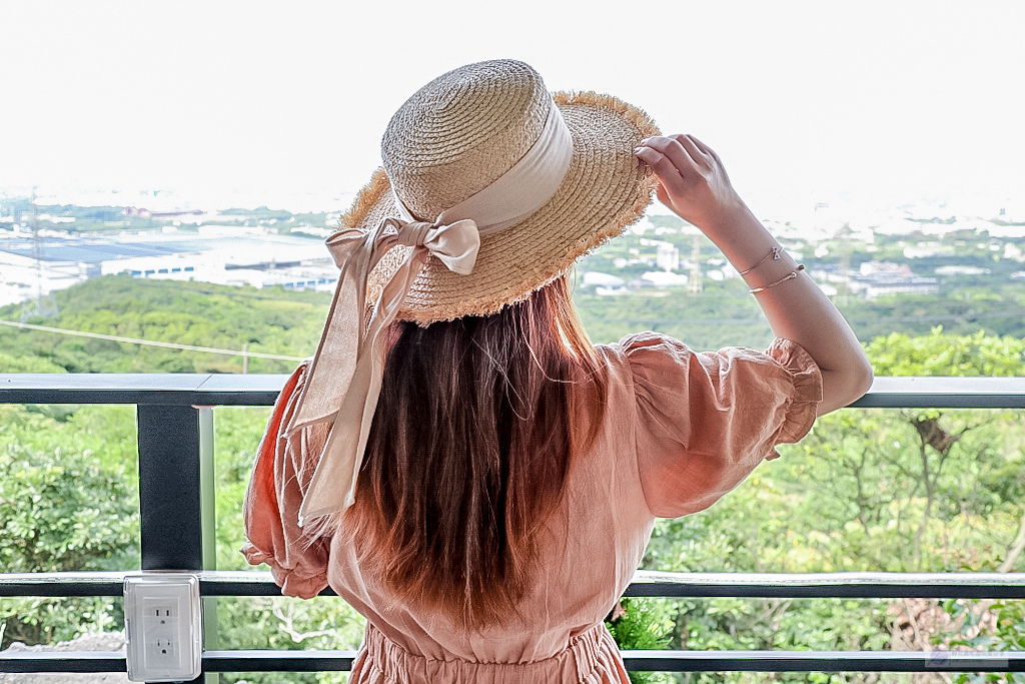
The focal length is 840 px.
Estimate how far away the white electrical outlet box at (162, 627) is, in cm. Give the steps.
Opposite edges: (162, 573), (162, 681)
Physical span ≈ 14.9 cm
Apparent span = 681 - 573 = 108 px
Distance = focal length · physical span / apparent span = 840 · 14.9 / 108 = 115.9 cm
